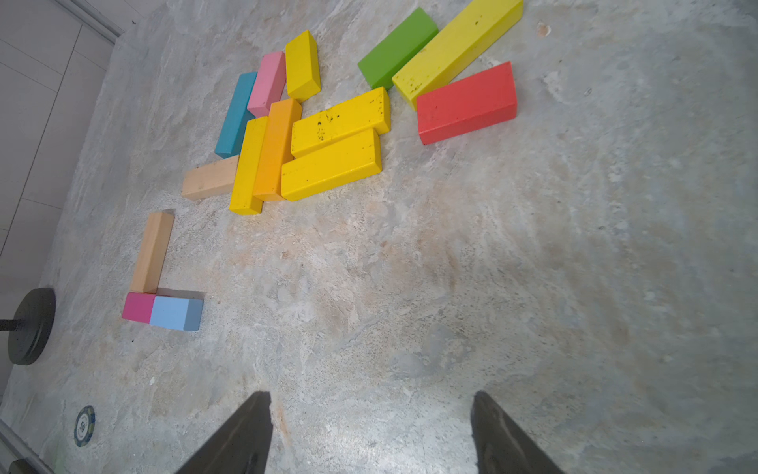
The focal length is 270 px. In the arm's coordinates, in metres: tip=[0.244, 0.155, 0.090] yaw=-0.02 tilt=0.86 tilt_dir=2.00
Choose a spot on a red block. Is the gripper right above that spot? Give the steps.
Red block: at (475, 102)
Spot straight below the gripper: (427, 374)
Error right in the image ≈ 0.046 m
Error up in the image ≈ 0.157 m
Image right, in the arm's axes = (cos(yaw), sin(yaw)) = (cos(-0.02), sin(-0.02)) = (1.000, -0.020)
Image up, in the arm's axes = (-sin(yaw), cos(yaw)) = (0.020, 1.000)
Move = error right × image right + error up × image up = 0.046 × (1.000, -0.020) + 0.157 × (0.020, 1.000) = (0.049, 0.156) m
New position = tip + move = (0.244, 0.155) + (0.049, 0.156) = (0.293, 0.311) m
Length of the move = √(0.049² + 0.156²) = 0.164 m
Lined up (within 0.02 m)? 0.164 ≥ 0.02, so no
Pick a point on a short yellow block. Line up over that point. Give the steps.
Short yellow block: at (361, 114)
Spot straight below the gripper: (427, 374)
Error right in the image ≈ -0.037 m
Error up in the image ≈ 0.179 m
Image right, in the arm's axes = (cos(yaw), sin(yaw)) = (cos(-0.02), sin(-0.02)) = (1.000, -0.020)
Image up, in the arm's axes = (-sin(yaw), cos(yaw)) = (0.020, 1.000)
Move = error right × image right + error up × image up = -0.037 × (1.000, -0.020) + 0.179 × (0.020, 1.000) = (-0.033, 0.180) m
New position = tip + move = (0.244, 0.155) + (-0.033, 0.180) = (0.211, 0.335) m
Length of the move = √((-0.033)² + 0.180²) = 0.183 m
Lined up before moving (within 0.02 m)? 0.183 ≥ 0.02, so no
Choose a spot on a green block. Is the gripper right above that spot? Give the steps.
Green block: at (417, 30)
Spot straight below the gripper: (427, 374)
Error right in the image ≈ 0.011 m (as if seen from straight overhead; perspective puts the point's pixel left of the landing spot)
Error up in the image ≈ 0.233 m
Image right, in the arm's axes = (cos(yaw), sin(yaw)) = (cos(-0.02), sin(-0.02)) = (1.000, -0.020)
Image up, in the arm's axes = (-sin(yaw), cos(yaw)) = (0.020, 1.000)
Move = error right × image right + error up × image up = 0.011 × (1.000, -0.020) + 0.233 × (0.020, 1.000) = (0.016, 0.233) m
New position = tip + move = (0.244, 0.155) + (0.016, 0.233) = (0.260, 0.388) m
Length of the move = √(0.016² + 0.233²) = 0.234 m
Lined up (within 0.02 m)? 0.234 ≥ 0.02, so no
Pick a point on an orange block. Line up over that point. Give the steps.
Orange block: at (285, 114)
Spot straight below the gripper: (427, 374)
Error right in the image ≈ -0.116 m
Error up in the image ≈ 0.208 m
Image right, in the arm's axes = (cos(yaw), sin(yaw)) = (cos(-0.02), sin(-0.02)) = (1.000, -0.020)
Image up, in the arm's axes = (-sin(yaw), cos(yaw)) = (0.020, 1.000)
Move = error right × image right + error up × image up = -0.116 × (1.000, -0.020) + 0.208 × (0.020, 1.000) = (-0.112, 0.210) m
New position = tip + move = (0.244, 0.155) + (-0.112, 0.210) = (0.132, 0.365) m
Length of the move = √((-0.112)² + 0.210²) = 0.238 m
Lined up before moving (within 0.02 m)? 0.238 ≥ 0.02, so no
